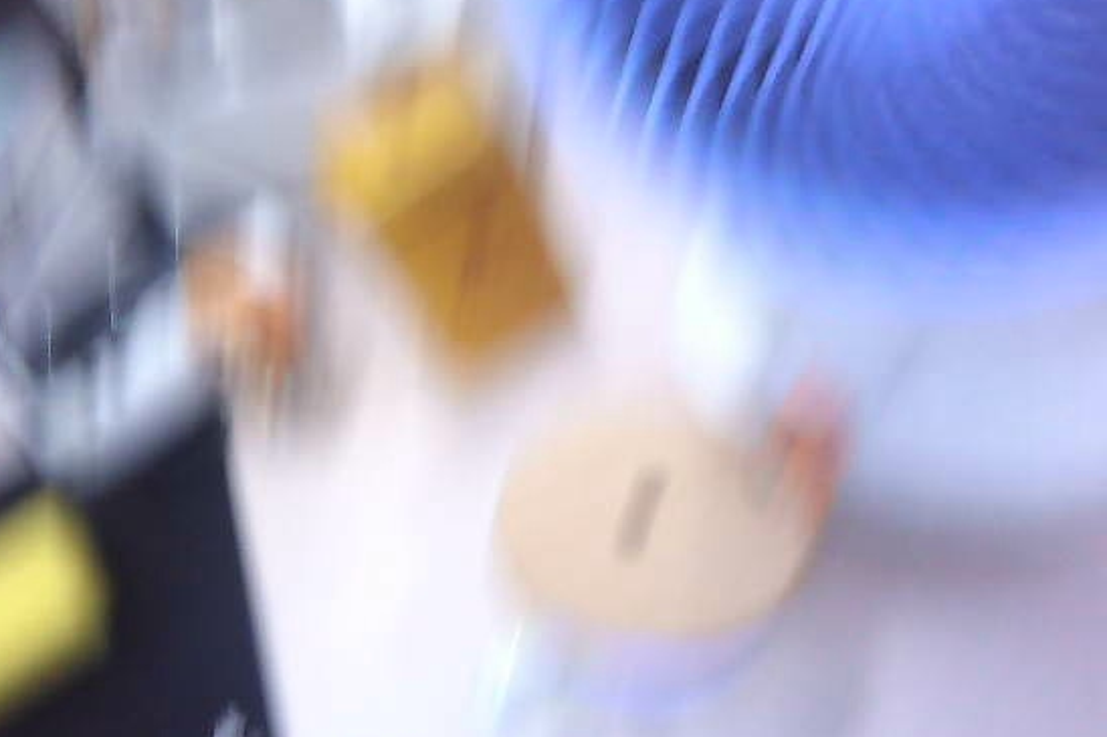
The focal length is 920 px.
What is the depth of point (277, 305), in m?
0.443
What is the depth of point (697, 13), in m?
0.239
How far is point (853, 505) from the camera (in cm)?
31.9
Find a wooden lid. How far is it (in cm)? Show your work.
Position in the image: (643, 521)
Endpoints: (514, 469), (796, 579)
Size in the image = √((796 − 514)² + (579 − 469)²) = 303 px
Real size ≈ 10.3 cm
Depth = focal length × real size ÷ size in the image = 920 × 10.3 ÷ 303 = 31.3 cm
